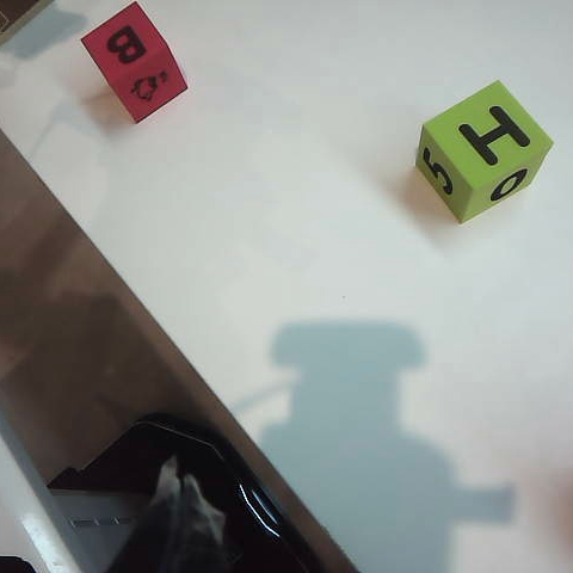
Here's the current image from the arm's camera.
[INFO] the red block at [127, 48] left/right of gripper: Left.
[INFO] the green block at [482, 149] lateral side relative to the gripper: Right.
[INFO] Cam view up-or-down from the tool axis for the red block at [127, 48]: Up.
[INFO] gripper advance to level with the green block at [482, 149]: 9.5 inches.
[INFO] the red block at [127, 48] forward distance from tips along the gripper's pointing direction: 13.9 inches.
